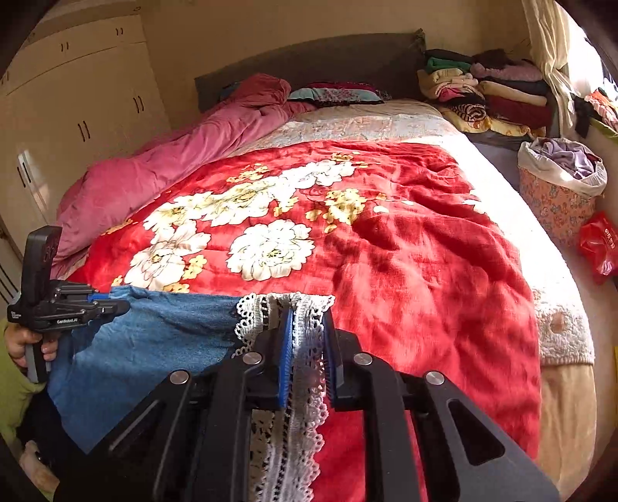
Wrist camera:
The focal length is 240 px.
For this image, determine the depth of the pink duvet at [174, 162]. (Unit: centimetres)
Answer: I'd say 64.6 centimetres.
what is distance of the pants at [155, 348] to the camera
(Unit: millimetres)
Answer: The camera is 181 millimetres from the pants at [155, 348].
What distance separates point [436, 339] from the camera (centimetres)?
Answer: 16.0 centimetres, roughly.
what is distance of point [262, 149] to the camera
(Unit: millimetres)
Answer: About 658 millimetres from the camera.
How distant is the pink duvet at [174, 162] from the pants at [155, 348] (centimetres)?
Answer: My estimate is 67.0 centimetres.
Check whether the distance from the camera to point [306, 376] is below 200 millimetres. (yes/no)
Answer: yes
